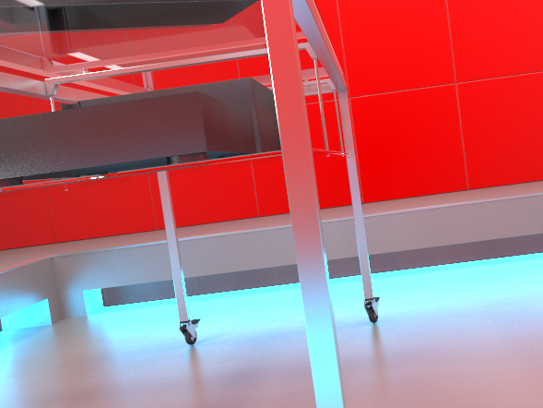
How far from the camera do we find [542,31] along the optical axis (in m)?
3.70

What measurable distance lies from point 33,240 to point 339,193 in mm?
1499

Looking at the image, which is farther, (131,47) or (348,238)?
(348,238)

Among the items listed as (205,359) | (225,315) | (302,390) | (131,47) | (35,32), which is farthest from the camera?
(225,315)

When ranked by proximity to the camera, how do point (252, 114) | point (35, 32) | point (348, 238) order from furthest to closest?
point (348, 238), point (252, 114), point (35, 32)

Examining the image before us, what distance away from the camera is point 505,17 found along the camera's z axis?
12.2ft

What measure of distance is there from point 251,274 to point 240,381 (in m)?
1.48

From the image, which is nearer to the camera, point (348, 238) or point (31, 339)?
point (31, 339)

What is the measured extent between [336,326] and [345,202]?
1.60m

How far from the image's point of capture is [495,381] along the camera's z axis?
1.55m

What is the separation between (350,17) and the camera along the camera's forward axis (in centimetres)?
381

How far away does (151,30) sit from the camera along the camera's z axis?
4.01 ft

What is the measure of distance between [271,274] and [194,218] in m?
0.77

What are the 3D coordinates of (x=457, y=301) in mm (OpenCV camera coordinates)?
(560, 292, 2415)

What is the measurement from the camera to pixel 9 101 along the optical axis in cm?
404

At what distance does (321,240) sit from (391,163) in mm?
3148

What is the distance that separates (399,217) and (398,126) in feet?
2.89

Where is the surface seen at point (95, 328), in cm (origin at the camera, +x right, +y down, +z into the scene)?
(-61, 43, 290)

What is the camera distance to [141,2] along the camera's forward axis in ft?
3.37

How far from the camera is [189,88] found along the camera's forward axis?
1551mm

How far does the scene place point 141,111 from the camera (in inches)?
41.7

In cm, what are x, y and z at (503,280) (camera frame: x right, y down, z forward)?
(77, 25, 267)

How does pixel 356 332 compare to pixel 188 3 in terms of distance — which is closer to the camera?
pixel 188 3
